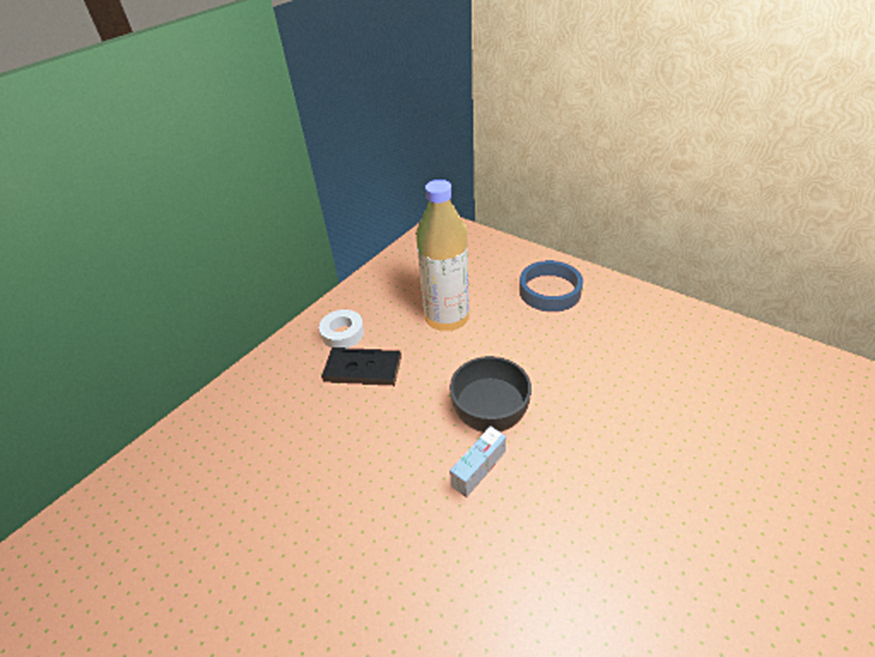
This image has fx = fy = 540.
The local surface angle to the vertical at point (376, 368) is 87 deg.
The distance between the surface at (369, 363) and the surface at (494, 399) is 17.2 centimetres.
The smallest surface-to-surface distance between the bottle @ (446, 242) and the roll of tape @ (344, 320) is 8.8 centimetres.
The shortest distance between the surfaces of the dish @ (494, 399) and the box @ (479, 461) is 0.9 centimetres.
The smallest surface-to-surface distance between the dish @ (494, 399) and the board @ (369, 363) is 7.8 centimetres.
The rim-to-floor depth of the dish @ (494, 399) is 3.3 centimetres.
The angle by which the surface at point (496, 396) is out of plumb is 90 deg.
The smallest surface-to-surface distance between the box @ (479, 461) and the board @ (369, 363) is 14.8 centimetres.
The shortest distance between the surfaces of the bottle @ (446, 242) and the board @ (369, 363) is 6.7 centimetres.
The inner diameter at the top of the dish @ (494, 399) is 8.9 centimetres.
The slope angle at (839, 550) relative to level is 0 deg.
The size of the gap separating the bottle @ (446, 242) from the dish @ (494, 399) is 9.2 centimetres.
